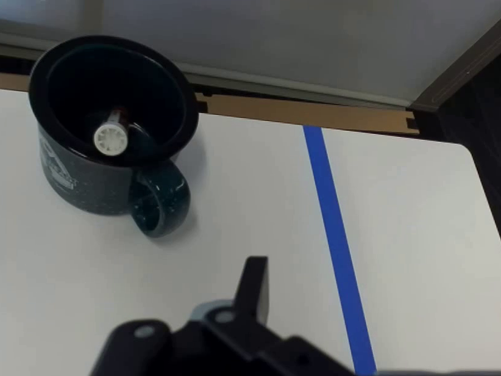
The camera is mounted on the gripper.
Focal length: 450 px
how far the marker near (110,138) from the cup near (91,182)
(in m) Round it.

As the crow flies, the marker near (110,138) to the cup near (91,182) is 0.05 m.

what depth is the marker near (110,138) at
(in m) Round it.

By my estimate, the marker near (110,138) is 0.27 m from the camera.

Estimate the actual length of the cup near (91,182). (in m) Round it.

The longest measurement of the cup near (91,182) is around 0.13 m.

